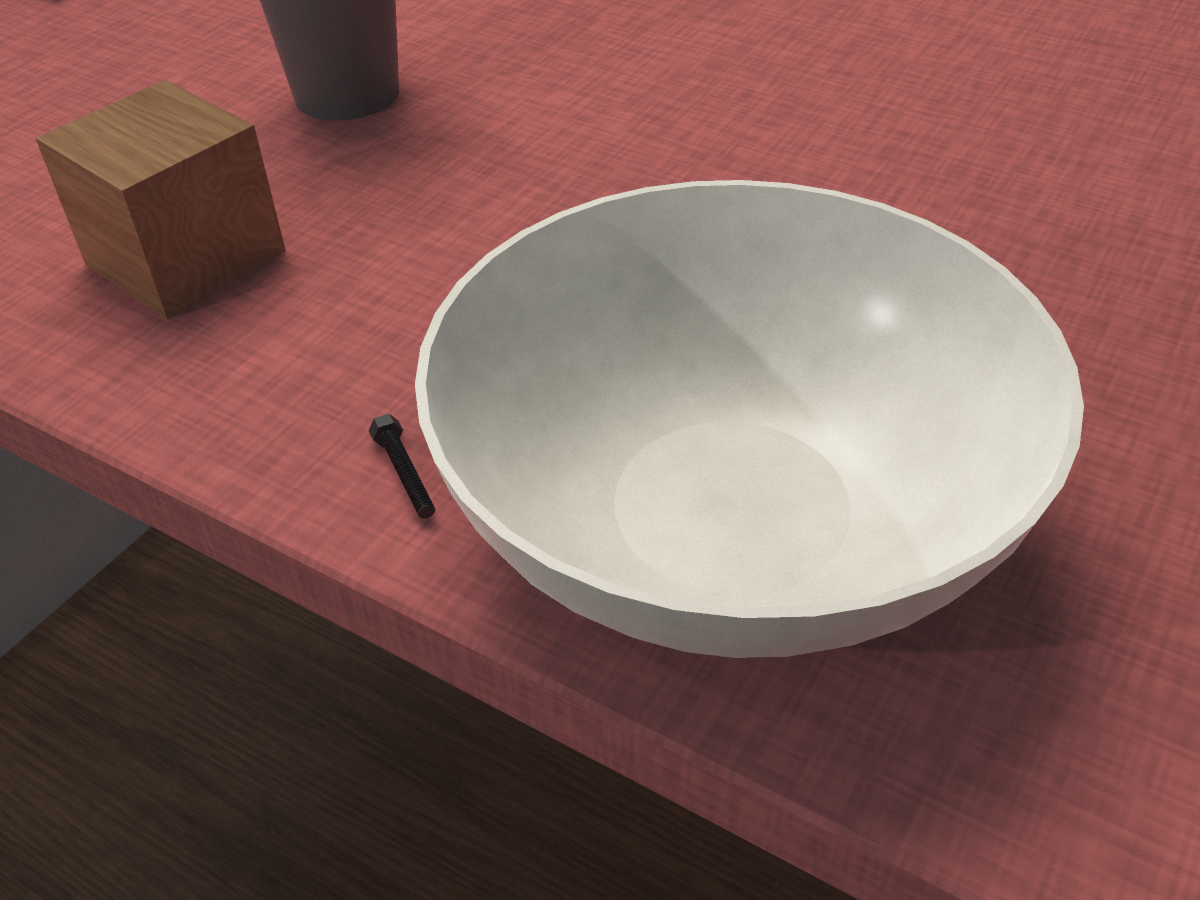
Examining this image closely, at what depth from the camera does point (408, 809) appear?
1.058m

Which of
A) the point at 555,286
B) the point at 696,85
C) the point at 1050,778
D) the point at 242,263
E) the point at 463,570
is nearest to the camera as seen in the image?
the point at 1050,778

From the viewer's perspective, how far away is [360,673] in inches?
45.73

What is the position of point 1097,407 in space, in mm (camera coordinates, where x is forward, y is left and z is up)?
(417, -171, 15)

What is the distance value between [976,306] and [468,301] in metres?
0.158

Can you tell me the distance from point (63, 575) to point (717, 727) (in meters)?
1.059

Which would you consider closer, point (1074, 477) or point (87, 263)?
point (1074, 477)

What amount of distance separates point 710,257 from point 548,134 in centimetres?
17.2

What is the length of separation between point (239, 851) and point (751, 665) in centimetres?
82.3

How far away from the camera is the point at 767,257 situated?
0.416m

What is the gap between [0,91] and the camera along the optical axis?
60.1cm

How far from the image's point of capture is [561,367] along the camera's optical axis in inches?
15.90

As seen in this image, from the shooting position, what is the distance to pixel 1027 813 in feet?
1.017

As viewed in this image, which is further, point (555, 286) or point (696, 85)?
point (696, 85)

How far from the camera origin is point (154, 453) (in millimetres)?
413

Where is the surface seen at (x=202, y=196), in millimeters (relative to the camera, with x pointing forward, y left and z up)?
(453, 149, 95)

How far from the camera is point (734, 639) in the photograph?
0.942 ft
